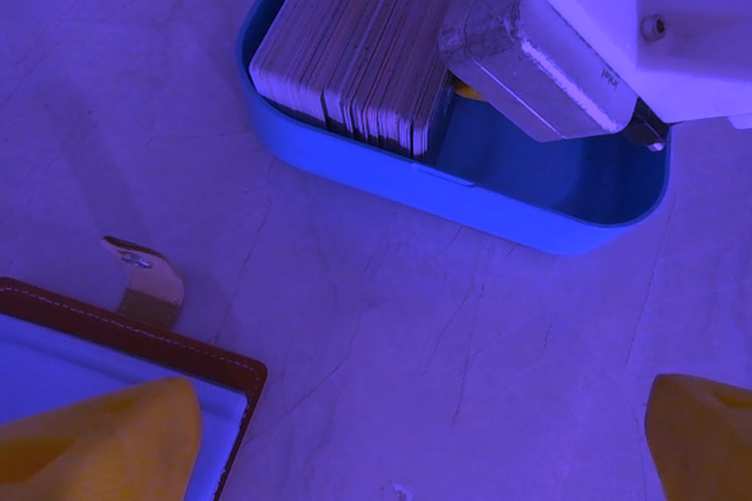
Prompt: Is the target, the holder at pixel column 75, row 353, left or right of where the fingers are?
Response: left

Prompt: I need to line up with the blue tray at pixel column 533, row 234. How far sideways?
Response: 1.9 inches to the right

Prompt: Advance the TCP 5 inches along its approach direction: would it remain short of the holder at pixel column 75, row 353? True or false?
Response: false

